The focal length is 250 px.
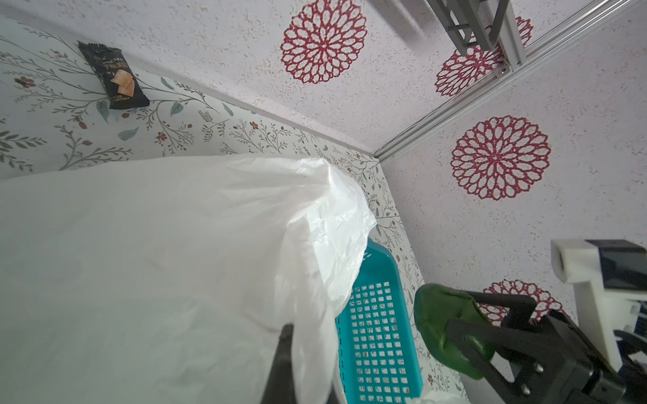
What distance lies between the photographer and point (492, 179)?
0.721 m

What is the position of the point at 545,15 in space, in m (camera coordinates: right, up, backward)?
(0.490, 0.387, -0.585)

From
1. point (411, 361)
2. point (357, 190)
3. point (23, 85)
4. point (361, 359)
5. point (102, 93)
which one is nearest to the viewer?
point (357, 190)

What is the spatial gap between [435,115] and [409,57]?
0.271 metres

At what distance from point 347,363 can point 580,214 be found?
24.06 inches

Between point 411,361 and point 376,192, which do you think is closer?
point 411,361

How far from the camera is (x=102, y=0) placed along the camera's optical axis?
0.309m

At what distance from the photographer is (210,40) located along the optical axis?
40.7cm

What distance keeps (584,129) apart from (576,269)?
0.585 metres

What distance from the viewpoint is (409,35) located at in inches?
20.97

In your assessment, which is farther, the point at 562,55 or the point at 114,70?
the point at 562,55

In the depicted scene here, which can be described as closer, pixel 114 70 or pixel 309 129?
pixel 114 70

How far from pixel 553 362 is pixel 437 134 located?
73.0cm

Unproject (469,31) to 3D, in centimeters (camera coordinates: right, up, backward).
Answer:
(24.9, 27.6, -44.2)

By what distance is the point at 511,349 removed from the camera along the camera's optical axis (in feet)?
0.733

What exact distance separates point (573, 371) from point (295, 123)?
1.828 ft

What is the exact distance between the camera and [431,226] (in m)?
0.815

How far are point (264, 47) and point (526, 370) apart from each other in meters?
0.538

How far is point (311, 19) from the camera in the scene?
17.16 inches

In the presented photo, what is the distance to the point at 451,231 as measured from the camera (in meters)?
0.779

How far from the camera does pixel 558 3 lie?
1.864 feet

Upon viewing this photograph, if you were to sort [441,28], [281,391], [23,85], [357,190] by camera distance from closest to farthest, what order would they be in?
[281,391] → [357,190] → [23,85] → [441,28]

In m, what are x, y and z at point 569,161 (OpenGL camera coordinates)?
(0.568, 0.090, -0.625)
